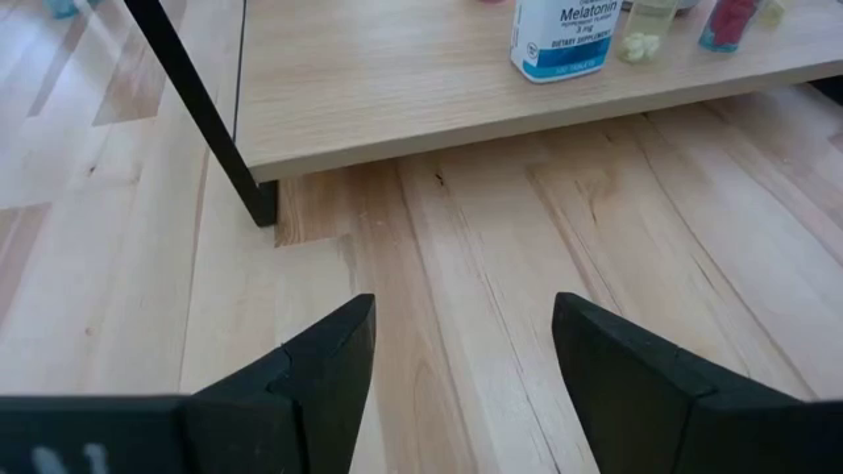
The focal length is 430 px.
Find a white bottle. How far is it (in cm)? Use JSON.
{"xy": [563, 28], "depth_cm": 21.7}
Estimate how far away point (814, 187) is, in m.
0.254
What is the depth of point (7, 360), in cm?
20.5
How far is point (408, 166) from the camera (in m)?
0.277
